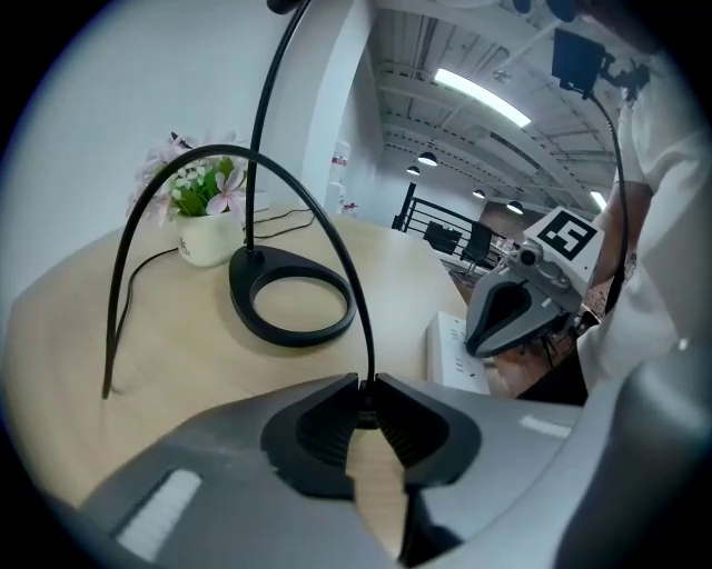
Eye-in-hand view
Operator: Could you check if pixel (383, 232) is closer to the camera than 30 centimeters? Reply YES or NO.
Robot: NO
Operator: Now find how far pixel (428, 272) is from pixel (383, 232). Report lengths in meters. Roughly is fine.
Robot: around 0.28 meters
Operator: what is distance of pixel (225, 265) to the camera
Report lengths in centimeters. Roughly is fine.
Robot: around 22 centimeters
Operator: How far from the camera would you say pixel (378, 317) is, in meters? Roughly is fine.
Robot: around 0.22 meters
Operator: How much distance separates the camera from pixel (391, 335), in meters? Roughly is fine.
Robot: around 0.20 meters
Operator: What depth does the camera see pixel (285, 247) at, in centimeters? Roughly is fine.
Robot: around 32 centimeters
